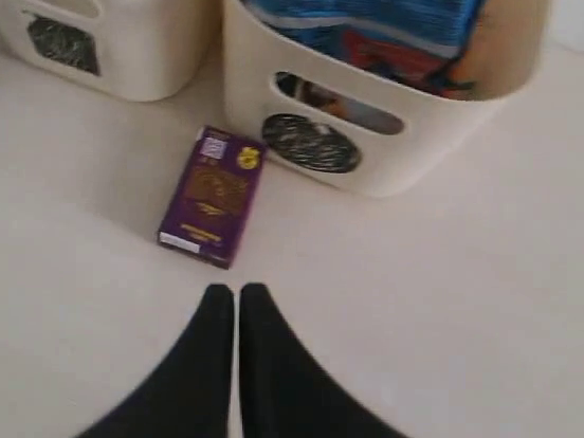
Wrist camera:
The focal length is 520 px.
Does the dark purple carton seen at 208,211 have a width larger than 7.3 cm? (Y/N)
N.
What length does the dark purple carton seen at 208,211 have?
My estimate is 8.8 cm.
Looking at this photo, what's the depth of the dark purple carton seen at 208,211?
That's 33.7 cm.
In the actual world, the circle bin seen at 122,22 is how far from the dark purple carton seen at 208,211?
It comes to 12.7 cm.
